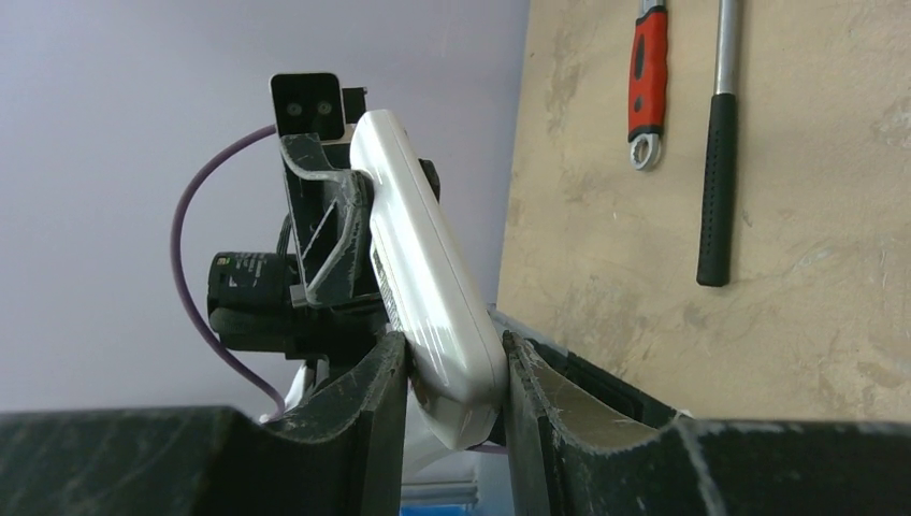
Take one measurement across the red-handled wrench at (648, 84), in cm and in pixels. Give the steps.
Real size ≈ 3.0 cm
Edge pixels: (630, 84), (665, 85)
Size in the image = √((665 - 630)² + (85 - 84)²) = 35 px
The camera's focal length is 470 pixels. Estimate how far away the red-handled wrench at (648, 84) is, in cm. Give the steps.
Distance from the camera = focal length · real size / size in the image = 470 · 3.0 / 35 = 40.3 cm
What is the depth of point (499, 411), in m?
0.12
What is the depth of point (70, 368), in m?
0.61
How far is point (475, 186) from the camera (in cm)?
72.4
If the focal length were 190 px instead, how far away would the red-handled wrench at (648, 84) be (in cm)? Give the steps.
Distance from the camera = focal length · real size / size in the image = 190 · 3.0 / 35 = 16.3 cm
